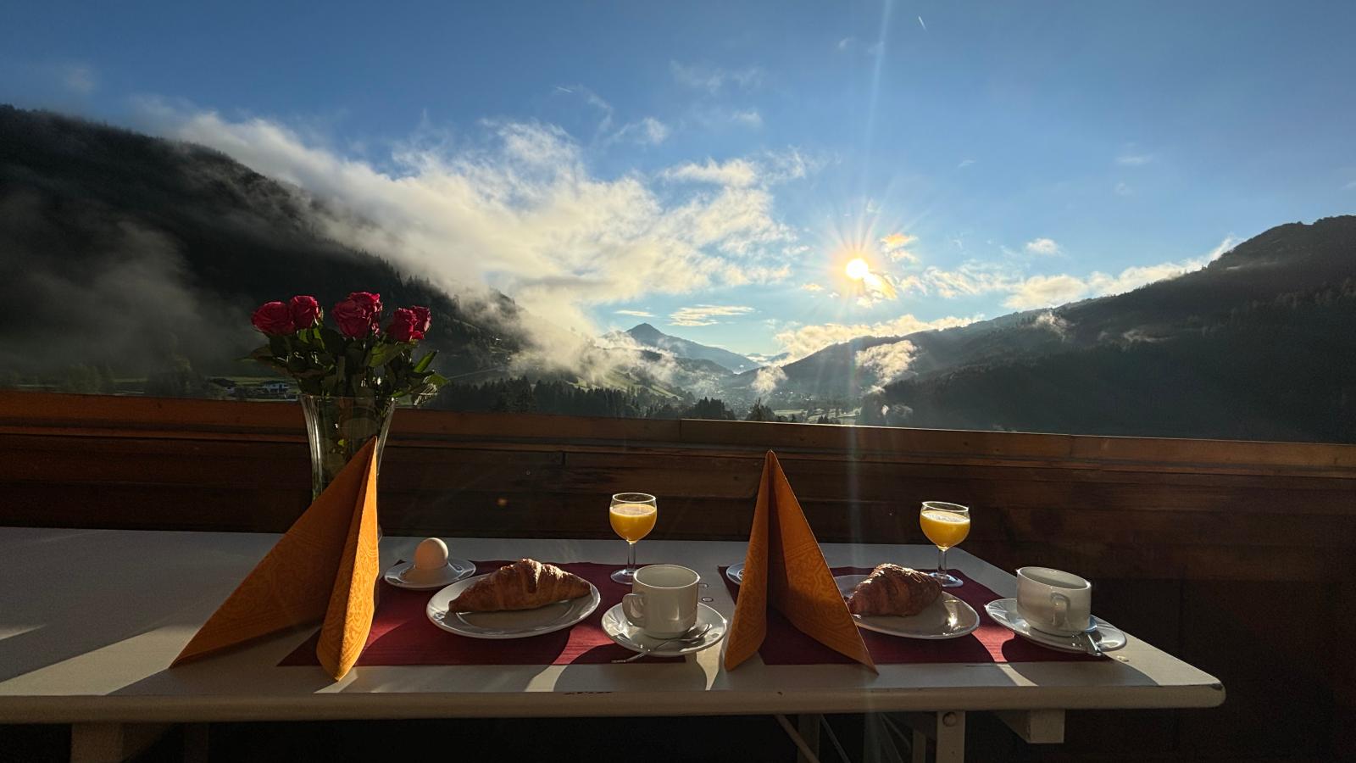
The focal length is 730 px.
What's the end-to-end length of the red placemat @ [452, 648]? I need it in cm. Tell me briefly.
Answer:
Approximately 40.0 cm.
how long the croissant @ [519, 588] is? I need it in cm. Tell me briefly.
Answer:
close to 14.9 cm
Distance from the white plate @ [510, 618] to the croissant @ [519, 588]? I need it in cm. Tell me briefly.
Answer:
Best guess: 3.2 cm.
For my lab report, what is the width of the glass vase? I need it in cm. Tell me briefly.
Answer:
Around 12.9 cm, I'd say.
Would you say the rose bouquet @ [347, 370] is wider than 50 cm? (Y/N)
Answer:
N.
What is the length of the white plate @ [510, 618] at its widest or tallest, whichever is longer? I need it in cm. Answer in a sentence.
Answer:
My estimate is 17.9 cm.
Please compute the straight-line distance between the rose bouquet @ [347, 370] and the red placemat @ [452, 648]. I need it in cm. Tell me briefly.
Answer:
roughly 37.8 cm
